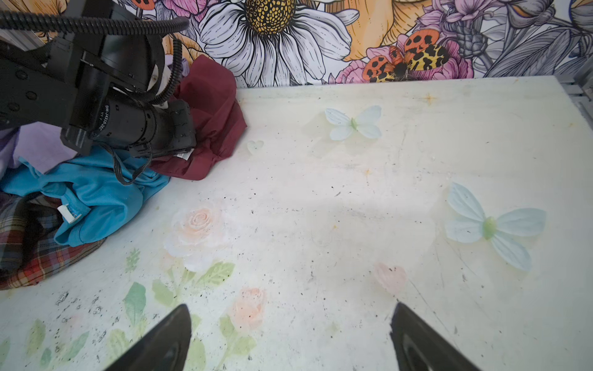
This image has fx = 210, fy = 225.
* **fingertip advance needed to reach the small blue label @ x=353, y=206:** can't see any small blue label
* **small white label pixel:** x=183, y=155
